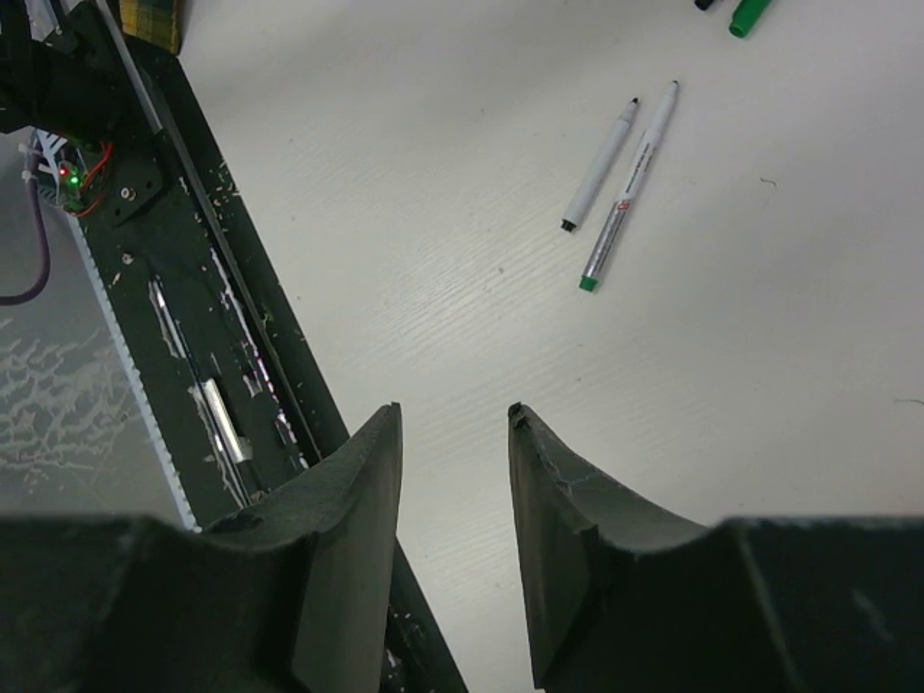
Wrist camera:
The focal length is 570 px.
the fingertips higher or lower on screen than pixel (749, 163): lower
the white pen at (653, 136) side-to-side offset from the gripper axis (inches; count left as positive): -4.5
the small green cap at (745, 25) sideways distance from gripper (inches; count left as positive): -6.3
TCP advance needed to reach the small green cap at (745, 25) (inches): 9.8
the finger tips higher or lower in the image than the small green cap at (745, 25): lower
